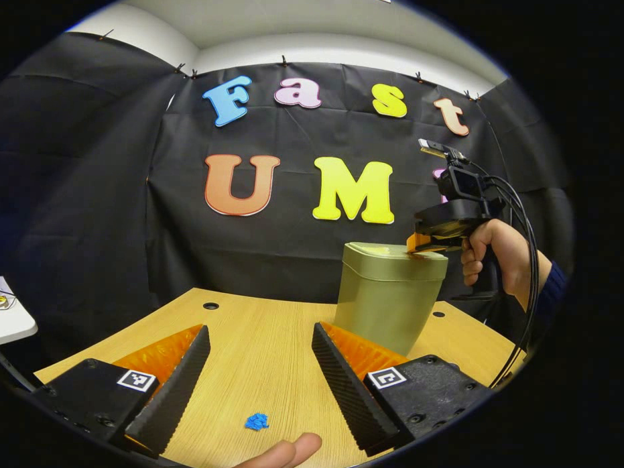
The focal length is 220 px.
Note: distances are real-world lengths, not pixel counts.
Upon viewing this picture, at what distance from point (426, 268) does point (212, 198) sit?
0.695 m

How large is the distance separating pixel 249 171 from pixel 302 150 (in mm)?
231

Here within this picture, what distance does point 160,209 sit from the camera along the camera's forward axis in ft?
2.133

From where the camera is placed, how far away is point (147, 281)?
63.3 cm

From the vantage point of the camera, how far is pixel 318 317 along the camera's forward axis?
58.6 centimetres

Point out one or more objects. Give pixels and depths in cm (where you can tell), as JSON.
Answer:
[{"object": "green bin", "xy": [390, 295], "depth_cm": 32.4}, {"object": "small blue scrap", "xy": [257, 421]}, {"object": "wooden table", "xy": [253, 355], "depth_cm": 35.5}]

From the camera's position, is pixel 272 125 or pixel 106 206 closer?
pixel 106 206

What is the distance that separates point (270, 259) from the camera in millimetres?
735

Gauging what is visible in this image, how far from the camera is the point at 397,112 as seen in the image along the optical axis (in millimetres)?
807

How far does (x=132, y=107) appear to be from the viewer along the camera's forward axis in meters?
0.471

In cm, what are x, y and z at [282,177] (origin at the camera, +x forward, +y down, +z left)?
(76.4, -23.9, 10.2)

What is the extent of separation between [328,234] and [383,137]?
0.540 metres

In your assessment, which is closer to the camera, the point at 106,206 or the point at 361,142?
the point at 106,206

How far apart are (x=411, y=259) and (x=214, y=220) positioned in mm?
629

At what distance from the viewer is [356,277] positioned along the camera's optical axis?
14.22 inches

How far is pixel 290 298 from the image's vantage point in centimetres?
74.7

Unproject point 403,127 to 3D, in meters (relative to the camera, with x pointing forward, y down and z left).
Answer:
(0.812, -0.539, -0.448)
